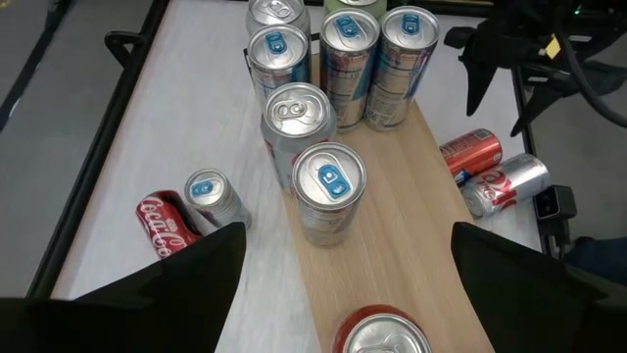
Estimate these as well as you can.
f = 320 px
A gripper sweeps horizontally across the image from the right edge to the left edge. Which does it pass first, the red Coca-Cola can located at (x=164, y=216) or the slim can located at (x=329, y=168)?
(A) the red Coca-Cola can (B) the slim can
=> (B) the slim can
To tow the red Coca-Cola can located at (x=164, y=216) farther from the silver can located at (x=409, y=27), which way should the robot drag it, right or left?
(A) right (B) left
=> (B) left
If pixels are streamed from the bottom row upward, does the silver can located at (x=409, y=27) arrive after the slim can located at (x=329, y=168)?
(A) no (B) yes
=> (B) yes
